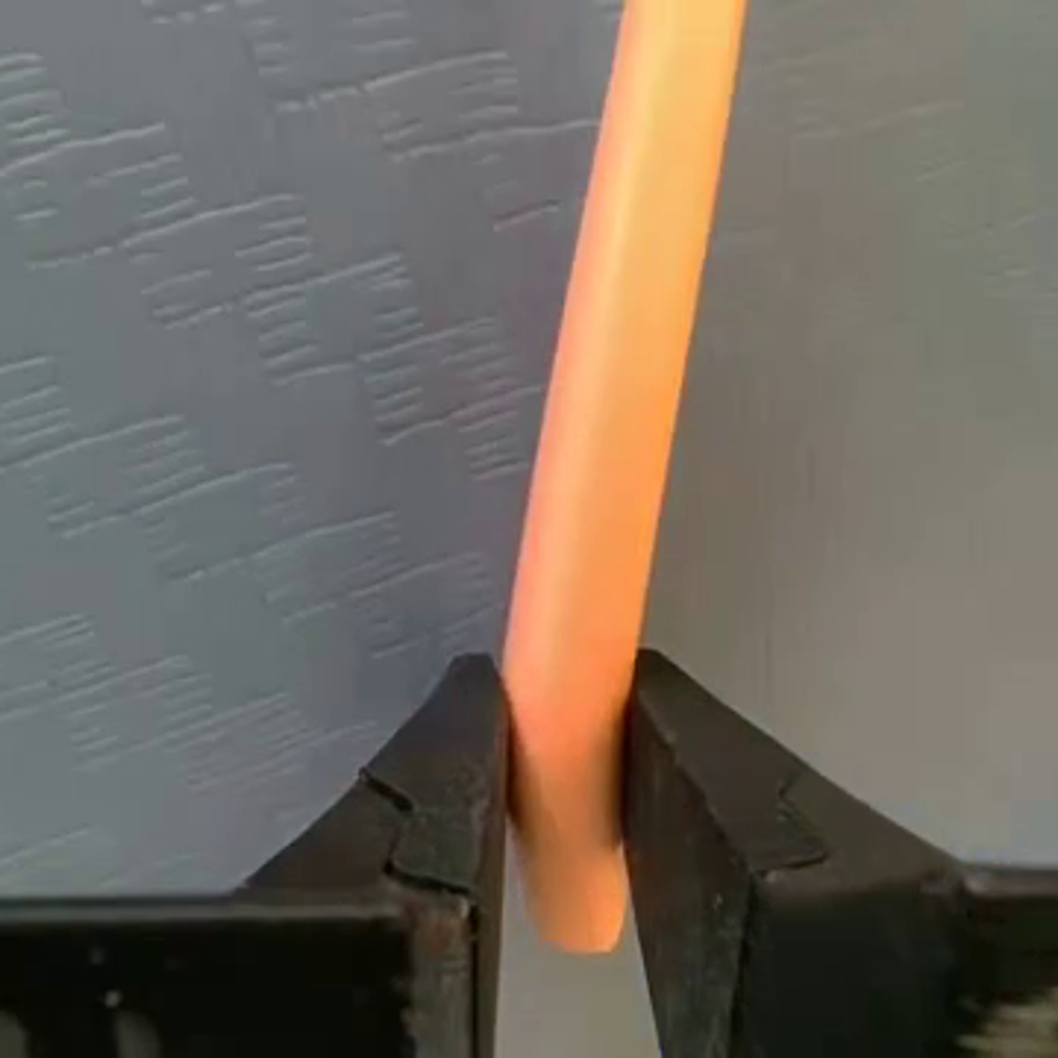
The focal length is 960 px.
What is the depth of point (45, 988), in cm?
3.5
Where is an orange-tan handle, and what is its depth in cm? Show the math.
Location: (601, 471)
Opposite edges: (539, 460), (661, 476)
Size in the image = √((661 − 539)² + (476 − 460)²) = 123 px
Real size ≈ 1.1 cm
Depth = focal length × real size / size in the image = 960 × 1.1 / 123 = 8.6 cm
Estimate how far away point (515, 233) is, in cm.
9.7
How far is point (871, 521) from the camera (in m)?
0.13
